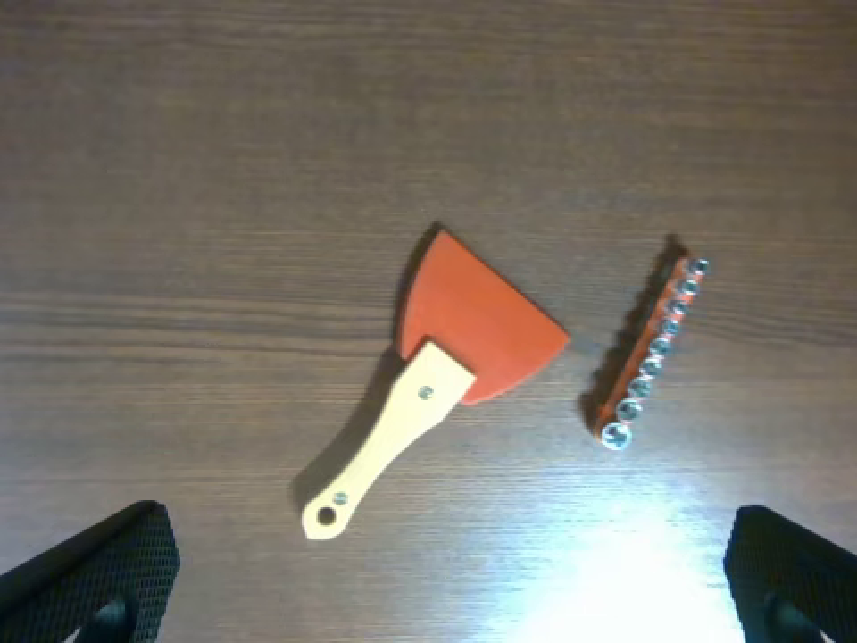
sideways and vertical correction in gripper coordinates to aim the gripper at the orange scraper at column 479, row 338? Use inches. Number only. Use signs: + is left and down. [-0.7, 2.9]
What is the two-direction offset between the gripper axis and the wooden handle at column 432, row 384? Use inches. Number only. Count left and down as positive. [0.3, 3.7]
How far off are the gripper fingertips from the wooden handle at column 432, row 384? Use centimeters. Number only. 22.6
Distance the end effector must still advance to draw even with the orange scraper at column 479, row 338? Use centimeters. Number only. 22.3
